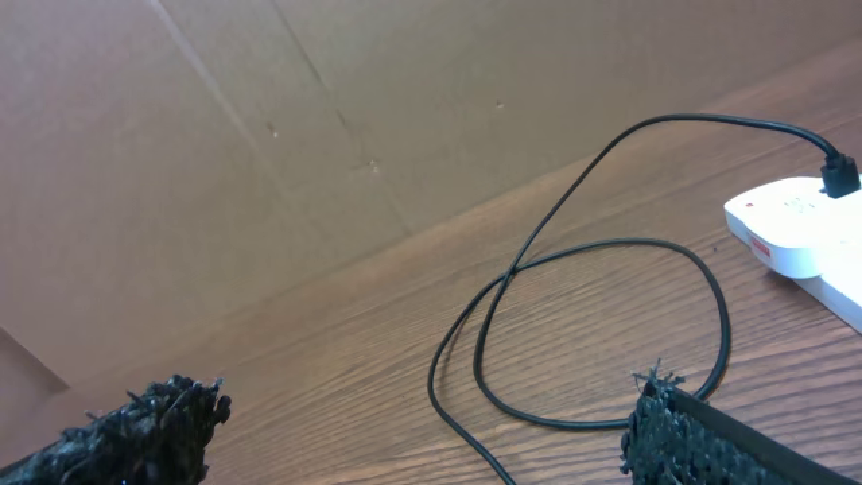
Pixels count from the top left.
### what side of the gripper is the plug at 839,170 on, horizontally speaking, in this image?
right

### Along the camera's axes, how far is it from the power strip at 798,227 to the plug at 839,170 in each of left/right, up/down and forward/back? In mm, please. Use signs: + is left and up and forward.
[-10, +30, -14]

